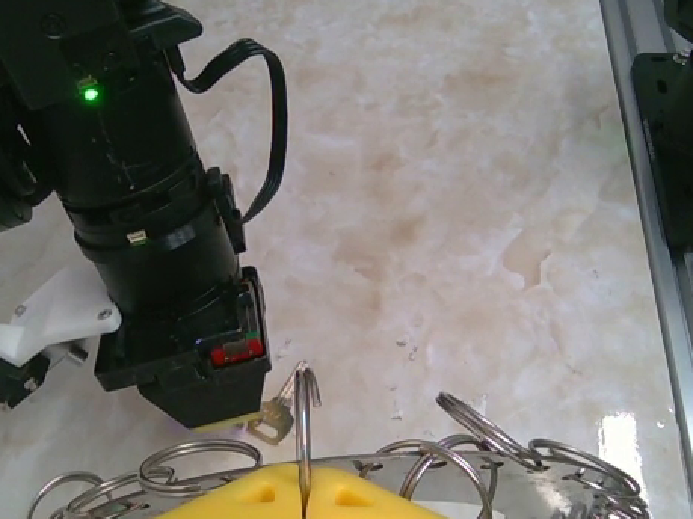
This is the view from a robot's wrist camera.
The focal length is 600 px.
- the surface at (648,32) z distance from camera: 20.8 inches
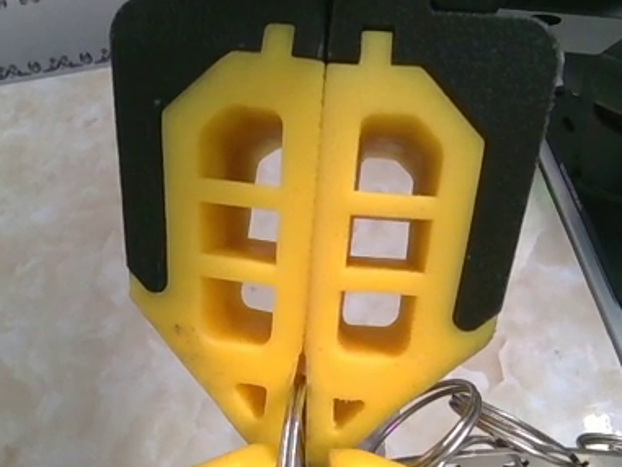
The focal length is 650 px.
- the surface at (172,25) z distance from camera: 3.0 inches
